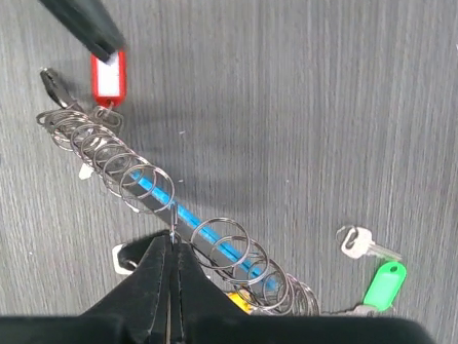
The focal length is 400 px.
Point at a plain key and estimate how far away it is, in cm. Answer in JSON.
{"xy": [357, 243], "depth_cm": 31.1}
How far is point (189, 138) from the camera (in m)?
0.282
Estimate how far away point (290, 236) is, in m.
0.308
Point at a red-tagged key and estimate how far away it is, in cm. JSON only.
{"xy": [109, 76], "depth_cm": 25.5}
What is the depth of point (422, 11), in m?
0.265
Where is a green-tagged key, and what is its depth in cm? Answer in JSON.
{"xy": [389, 276], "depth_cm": 31.6}
